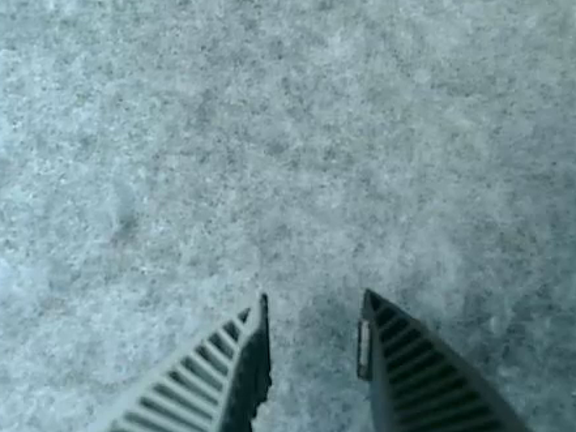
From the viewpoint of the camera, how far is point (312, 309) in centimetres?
15.8

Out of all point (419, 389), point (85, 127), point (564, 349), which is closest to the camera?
point (419, 389)

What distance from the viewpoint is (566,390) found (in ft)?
0.47

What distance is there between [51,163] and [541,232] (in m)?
0.14

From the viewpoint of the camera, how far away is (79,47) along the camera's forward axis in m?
0.18

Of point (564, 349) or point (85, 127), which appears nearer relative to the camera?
point (564, 349)

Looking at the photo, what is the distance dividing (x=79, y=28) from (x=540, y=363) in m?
0.16

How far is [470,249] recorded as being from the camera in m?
0.15

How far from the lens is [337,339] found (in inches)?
6.11

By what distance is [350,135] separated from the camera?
6.56 inches

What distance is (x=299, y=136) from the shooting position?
0.17 metres

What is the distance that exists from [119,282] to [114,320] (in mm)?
10

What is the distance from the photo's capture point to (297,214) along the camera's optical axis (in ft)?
0.54

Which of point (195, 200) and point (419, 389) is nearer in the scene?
point (419, 389)

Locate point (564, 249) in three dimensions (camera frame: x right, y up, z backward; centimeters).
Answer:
(7.3, -0.9, -15.1)

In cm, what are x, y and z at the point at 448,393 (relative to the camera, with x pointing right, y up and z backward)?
(2.6, -2.8, -9.2)

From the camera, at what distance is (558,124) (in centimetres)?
15.9

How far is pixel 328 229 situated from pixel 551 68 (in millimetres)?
77

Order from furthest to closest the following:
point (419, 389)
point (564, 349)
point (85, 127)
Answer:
point (85, 127), point (564, 349), point (419, 389)

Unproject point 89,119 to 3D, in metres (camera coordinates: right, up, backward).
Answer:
(-0.057, 0.028, -0.177)

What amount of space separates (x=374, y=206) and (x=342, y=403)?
0.05 meters

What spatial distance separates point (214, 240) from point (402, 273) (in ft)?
0.17

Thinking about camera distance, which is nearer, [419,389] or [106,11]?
[419,389]
